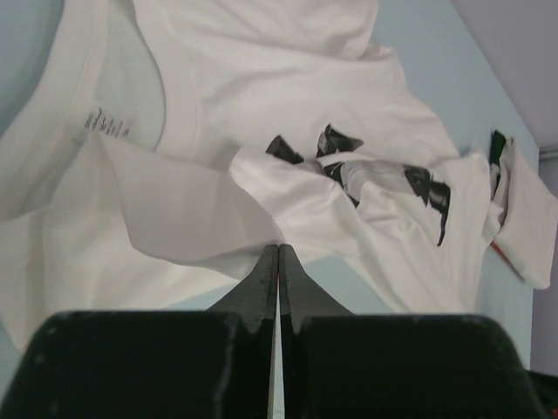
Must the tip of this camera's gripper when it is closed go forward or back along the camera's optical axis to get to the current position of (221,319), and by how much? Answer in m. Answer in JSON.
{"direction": "back", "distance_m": 0.115}

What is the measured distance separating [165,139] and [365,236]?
0.745 feet

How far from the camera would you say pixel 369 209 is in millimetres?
378

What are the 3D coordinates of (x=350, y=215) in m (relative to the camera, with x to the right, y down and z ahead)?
(0.071, 0.003, 0.351)

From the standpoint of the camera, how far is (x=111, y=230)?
21.4 centimetres

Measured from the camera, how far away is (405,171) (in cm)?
38.0

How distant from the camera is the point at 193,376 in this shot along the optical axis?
31 millimetres

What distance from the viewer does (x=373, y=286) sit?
15.10 inches

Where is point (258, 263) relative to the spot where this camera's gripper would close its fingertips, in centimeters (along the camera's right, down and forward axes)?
(-0.6, 0.0, -3.1)

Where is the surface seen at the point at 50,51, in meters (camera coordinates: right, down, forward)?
(-0.138, -0.096, 0.200)

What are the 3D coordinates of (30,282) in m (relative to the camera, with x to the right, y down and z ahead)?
(-0.139, 0.039, 0.187)

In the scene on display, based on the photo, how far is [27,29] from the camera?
0.19m

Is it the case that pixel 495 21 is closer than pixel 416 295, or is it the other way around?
pixel 416 295

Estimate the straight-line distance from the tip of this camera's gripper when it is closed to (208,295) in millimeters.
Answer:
129

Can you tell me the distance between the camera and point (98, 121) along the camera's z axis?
0.21m

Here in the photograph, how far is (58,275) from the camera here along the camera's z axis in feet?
0.64

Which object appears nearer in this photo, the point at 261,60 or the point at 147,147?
the point at 147,147

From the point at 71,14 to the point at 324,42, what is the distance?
23.1 centimetres

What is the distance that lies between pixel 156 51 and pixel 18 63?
3.23 inches

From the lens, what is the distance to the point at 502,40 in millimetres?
619

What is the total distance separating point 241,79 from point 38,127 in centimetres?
15.0

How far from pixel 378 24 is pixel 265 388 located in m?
0.46

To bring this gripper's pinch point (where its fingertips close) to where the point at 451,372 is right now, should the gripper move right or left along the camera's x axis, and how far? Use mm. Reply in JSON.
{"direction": "right", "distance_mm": 17}

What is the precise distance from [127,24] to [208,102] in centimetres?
7.3

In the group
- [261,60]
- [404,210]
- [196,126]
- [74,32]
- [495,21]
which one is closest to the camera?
[74,32]

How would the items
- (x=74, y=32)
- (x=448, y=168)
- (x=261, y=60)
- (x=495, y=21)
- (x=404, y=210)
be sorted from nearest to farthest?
(x=74, y=32)
(x=261, y=60)
(x=404, y=210)
(x=448, y=168)
(x=495, y=21)

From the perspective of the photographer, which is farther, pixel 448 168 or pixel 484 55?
pixel 484 55
